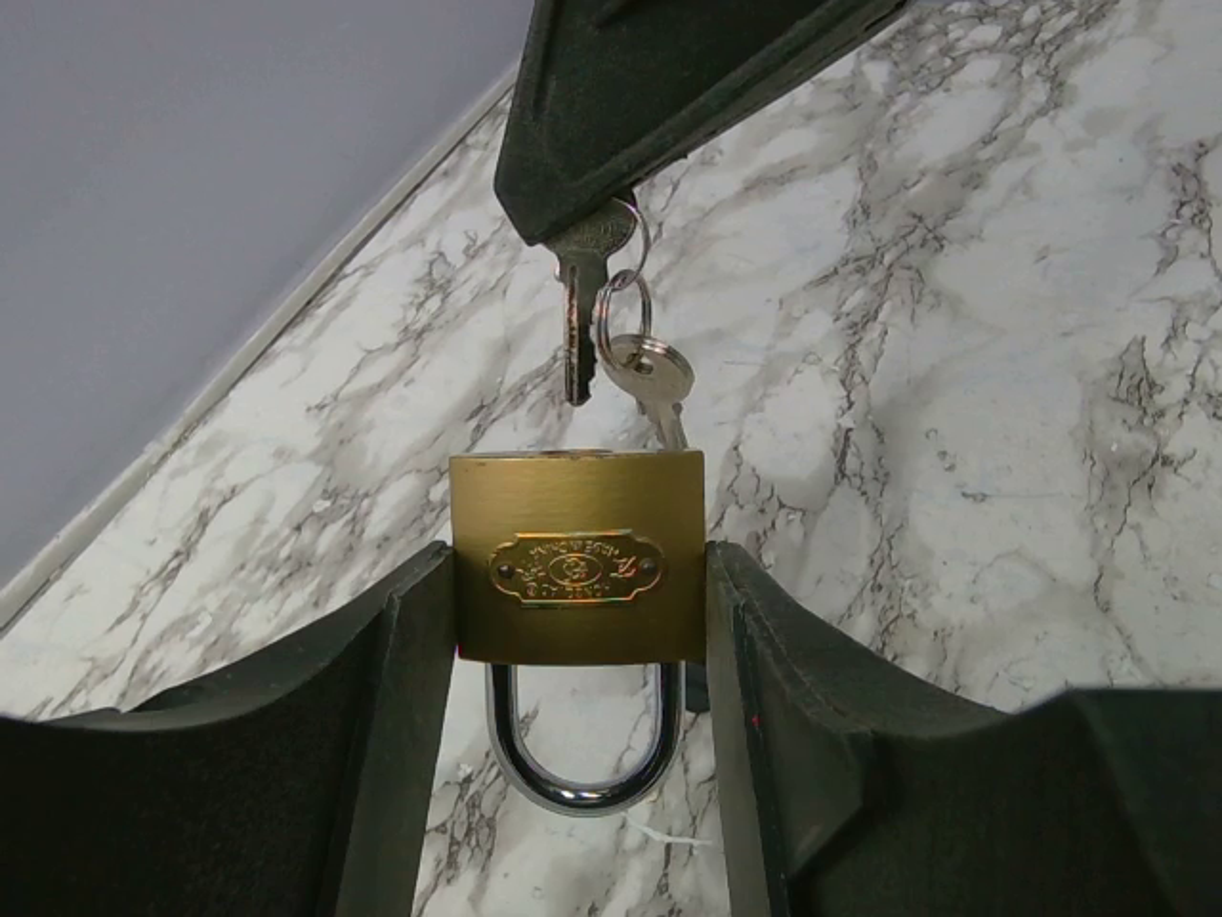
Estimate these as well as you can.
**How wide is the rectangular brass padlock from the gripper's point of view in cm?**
4.6 centimetres

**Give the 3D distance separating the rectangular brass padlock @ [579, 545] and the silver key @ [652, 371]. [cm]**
3.8 centimetres

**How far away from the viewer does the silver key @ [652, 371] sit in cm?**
14.8 centimetres

